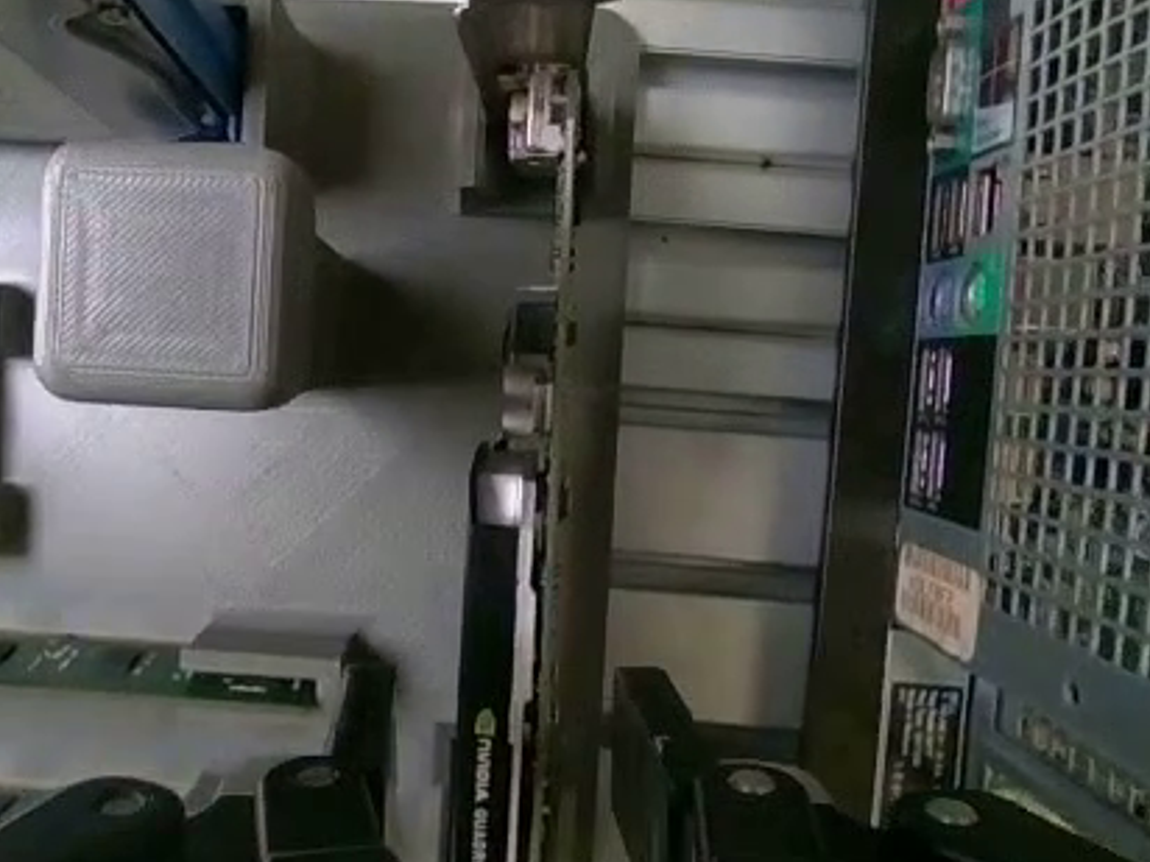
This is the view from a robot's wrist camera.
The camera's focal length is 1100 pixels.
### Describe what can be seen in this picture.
A black graphics card with NVIDIA lettering stands edge-on near the middle, next to a column of metal slot covers. A gray rounded block is on the left, and a metal mesh panel and some colored ports are on the right. Black gripper parts show along the bottom edge.

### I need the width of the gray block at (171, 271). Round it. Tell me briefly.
3 cm, roughly.

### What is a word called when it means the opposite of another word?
It is called an antonym.

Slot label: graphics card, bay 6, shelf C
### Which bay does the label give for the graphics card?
Bay 6

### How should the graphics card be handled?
Gently, by its edges

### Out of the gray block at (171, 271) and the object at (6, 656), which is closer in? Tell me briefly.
Going with the gray block.

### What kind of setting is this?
It looks like a workspace with computer parts on a gray surface.

